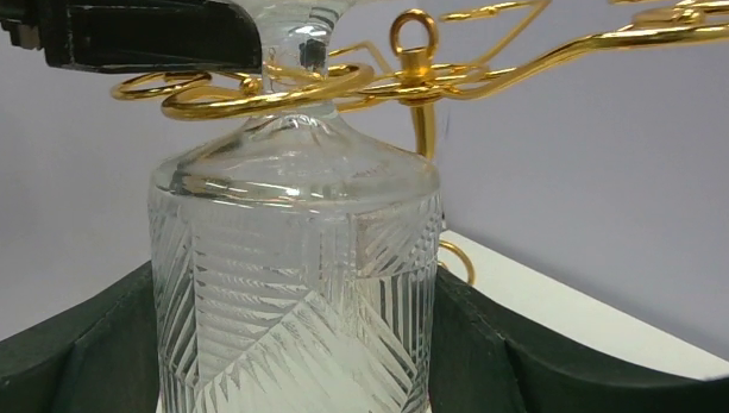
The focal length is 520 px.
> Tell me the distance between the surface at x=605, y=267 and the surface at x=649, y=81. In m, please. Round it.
They're about 0.21m apart.
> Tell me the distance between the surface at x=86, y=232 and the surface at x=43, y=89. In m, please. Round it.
They're about 0.15m apart.
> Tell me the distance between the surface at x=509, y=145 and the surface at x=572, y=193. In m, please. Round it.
They're about 0.09m apart.
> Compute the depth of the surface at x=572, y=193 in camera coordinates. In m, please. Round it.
0.59m.
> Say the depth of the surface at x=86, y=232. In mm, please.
About 529mm from the camera.
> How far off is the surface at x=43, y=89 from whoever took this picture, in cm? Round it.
Roughly 48cm.
